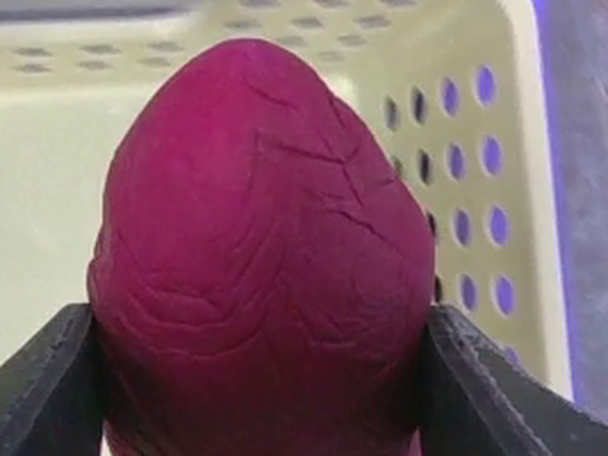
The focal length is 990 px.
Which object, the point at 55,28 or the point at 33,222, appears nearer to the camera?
the point at 55,28

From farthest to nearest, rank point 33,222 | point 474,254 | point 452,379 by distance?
point 33,222
point 474,254
point 452,379

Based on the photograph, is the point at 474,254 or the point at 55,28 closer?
the point at 55,28

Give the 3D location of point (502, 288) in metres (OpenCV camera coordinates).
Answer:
(0.042, 0.013, 0.208)

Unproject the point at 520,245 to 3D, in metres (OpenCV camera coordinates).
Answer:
(0.044, 0.003, 0.203)

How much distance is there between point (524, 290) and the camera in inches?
7.99

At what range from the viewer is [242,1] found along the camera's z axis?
0.635ft

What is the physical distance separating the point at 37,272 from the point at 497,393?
6.59 inches

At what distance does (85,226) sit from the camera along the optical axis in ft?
0.827

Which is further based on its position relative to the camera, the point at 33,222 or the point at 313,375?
the point at 33,222

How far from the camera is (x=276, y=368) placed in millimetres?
123

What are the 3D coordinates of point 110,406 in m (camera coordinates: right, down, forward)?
(-0.027, 0.025, 0.135)

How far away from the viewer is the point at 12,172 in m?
0.247

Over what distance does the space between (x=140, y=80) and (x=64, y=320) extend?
0.131 metres

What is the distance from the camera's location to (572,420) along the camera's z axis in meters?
0.099

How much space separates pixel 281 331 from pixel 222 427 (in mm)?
16

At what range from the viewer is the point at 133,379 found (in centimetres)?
12.9

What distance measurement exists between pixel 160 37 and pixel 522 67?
0.249ft

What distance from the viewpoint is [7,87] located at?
9.54 inches

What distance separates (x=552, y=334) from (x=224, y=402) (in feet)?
0.318

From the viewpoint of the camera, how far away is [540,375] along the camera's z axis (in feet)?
0.660

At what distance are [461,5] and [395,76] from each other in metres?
0.040

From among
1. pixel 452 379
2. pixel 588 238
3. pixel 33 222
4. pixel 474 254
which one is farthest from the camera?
pixel 588 238
